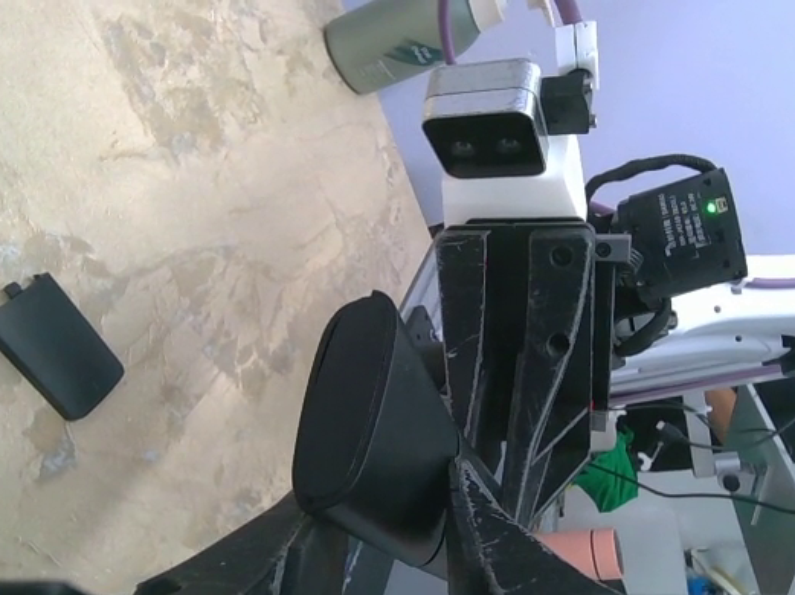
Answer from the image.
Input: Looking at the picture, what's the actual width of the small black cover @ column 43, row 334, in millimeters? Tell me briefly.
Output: It's about 36mm across.
